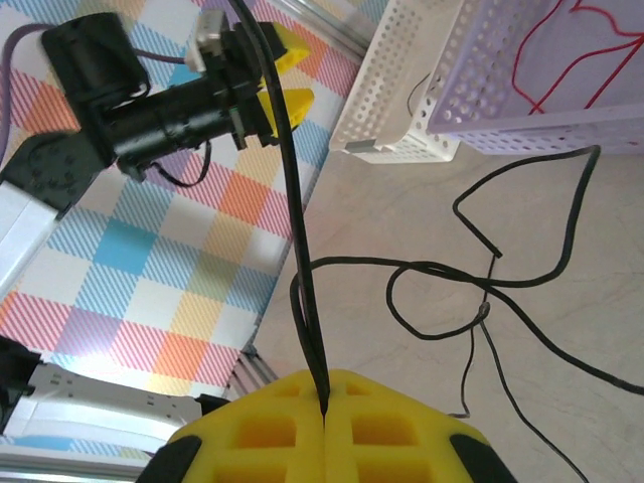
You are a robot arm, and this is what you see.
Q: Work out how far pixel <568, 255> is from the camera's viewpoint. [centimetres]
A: 31.9 centimetres
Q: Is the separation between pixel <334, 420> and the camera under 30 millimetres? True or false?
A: false
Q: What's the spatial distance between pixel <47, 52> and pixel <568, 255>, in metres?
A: 0.458 metres
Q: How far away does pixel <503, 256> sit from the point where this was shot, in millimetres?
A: 377 millimetres
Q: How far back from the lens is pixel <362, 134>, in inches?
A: 25.3 inches
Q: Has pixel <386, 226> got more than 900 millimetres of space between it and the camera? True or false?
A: false
